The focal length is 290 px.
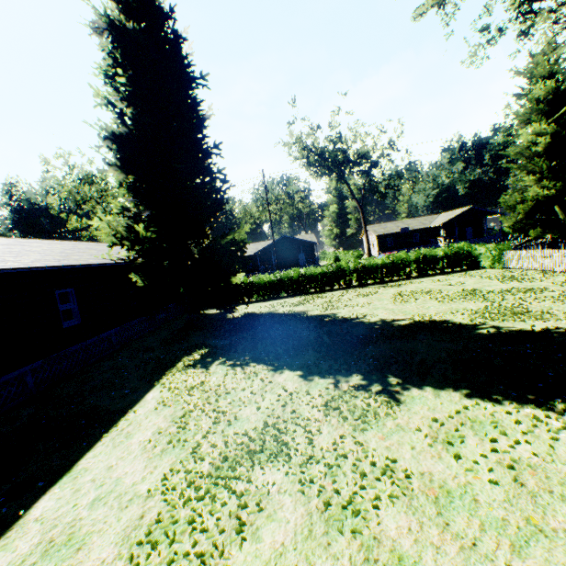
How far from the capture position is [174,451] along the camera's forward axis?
597 cm

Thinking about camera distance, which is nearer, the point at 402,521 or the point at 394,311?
the point at 402,521

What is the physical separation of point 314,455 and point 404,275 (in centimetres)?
2238

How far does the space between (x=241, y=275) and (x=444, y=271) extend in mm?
17074

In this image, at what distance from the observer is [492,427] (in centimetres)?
527

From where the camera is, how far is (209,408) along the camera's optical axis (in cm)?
756

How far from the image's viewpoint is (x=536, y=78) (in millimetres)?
19071

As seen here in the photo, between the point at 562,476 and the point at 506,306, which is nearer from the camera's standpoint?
the point at 562,476

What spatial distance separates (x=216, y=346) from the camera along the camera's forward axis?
42.7 feet

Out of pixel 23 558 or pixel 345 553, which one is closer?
pixel 345 553

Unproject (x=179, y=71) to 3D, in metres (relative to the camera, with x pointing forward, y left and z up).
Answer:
(15.17, 5.33, 10.87)

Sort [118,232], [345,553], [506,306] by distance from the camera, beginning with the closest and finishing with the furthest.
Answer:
[345,553] → [506,306] → [118,232]

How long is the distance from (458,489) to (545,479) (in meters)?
1.19

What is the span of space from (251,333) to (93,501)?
9740mm

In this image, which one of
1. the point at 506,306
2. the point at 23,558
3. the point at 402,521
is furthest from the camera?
the point at 506,306

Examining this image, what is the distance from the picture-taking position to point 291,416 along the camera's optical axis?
6.48m

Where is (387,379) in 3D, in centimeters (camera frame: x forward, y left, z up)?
(768, -272, -252)

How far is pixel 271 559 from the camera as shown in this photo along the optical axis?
3548 mm

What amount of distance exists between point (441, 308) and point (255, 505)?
489 inches

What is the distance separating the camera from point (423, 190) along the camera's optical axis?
230 feet

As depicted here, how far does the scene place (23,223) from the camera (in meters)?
78.4

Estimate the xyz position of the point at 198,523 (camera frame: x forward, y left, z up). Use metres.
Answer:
(4.16, 1.22, -3.44)

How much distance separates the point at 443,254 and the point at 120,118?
25335mm
